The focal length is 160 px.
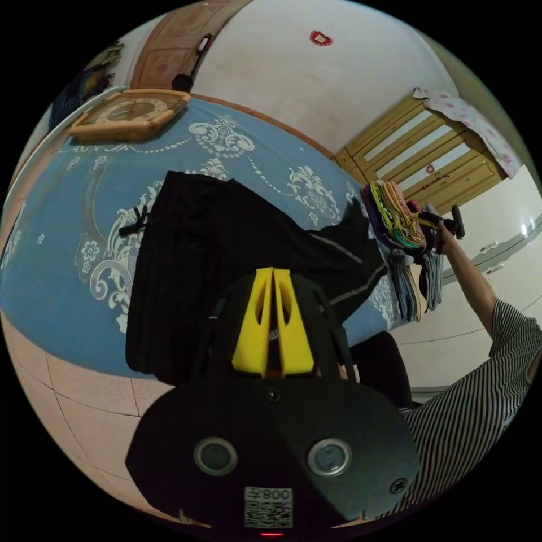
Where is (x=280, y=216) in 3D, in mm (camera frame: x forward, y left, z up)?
(331, -17, 129)

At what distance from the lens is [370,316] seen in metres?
0.450

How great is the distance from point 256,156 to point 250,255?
13.88 inches

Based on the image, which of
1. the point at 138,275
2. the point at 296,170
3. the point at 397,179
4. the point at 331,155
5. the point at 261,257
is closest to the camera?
the point at 138,275

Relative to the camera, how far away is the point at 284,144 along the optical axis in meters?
0.507

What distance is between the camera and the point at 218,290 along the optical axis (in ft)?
0.743

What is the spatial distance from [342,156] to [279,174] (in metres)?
2.260

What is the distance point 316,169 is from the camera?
0.570 meters

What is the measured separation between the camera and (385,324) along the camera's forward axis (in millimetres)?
496

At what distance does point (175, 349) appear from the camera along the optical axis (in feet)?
0.526

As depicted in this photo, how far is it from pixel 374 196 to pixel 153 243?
3.152ft

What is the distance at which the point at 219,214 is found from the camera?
25.4 cm

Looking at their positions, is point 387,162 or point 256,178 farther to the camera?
point 387,162

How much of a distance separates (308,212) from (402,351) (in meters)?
1.557

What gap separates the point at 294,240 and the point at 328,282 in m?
0.132

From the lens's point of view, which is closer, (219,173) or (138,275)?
(138,275)

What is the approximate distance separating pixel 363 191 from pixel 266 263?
87.6cm

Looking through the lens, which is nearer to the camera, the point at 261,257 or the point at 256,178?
the point at 261,257

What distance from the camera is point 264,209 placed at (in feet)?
1.012

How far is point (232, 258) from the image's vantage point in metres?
0.254

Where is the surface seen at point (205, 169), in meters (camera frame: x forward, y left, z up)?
(0.301, 0.155, 0.248)

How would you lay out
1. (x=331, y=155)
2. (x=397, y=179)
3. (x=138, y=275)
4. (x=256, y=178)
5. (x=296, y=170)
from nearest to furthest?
(x=138, y=275) < (x=256, y=178) < (x=296, y=170) < (x=397, y=179) < (x=331, y=155)

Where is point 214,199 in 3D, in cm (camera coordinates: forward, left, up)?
(25.1, 10.3, 13.6)
